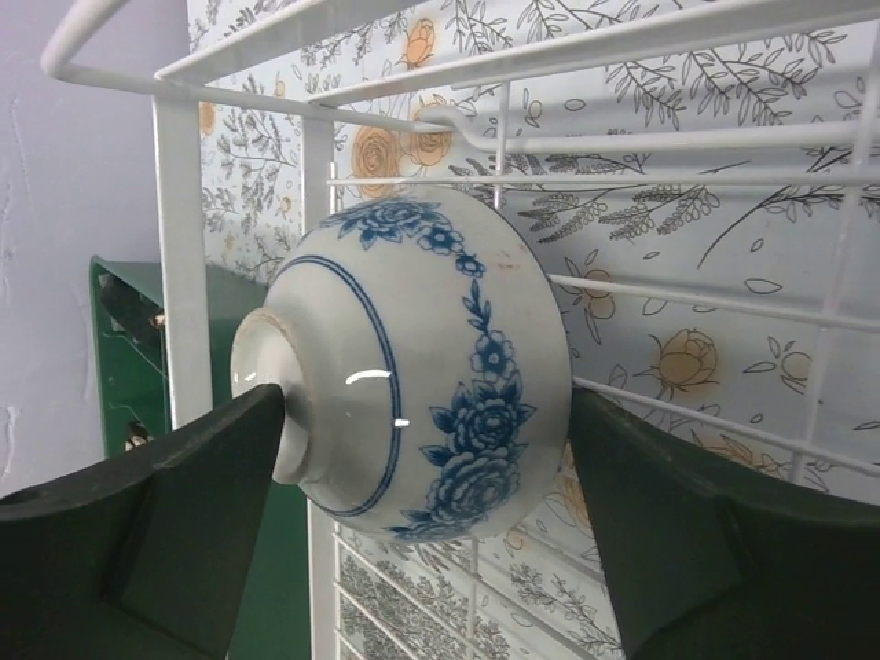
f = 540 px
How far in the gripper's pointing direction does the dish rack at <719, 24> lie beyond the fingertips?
about 27 mm
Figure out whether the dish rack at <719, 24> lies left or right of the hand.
right
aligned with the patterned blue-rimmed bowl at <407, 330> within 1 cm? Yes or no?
no
